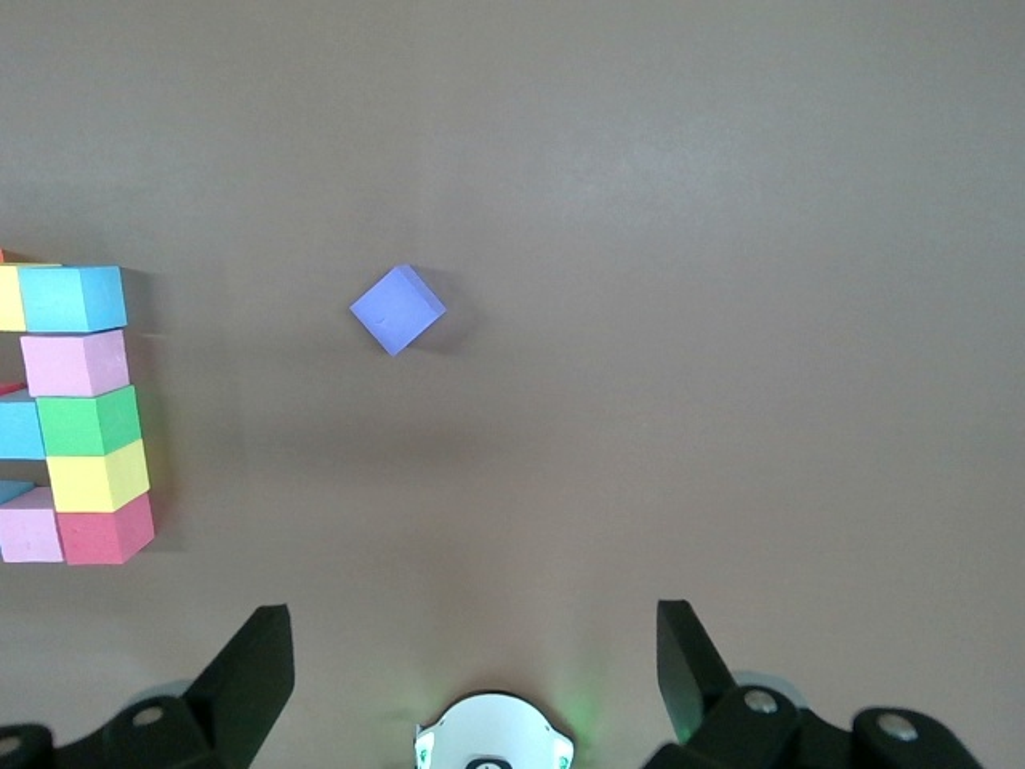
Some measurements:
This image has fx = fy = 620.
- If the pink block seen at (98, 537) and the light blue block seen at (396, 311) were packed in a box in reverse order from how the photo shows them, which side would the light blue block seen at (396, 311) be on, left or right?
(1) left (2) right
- 1
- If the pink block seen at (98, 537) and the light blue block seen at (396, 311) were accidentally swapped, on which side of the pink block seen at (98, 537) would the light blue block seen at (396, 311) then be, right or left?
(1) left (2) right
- 1
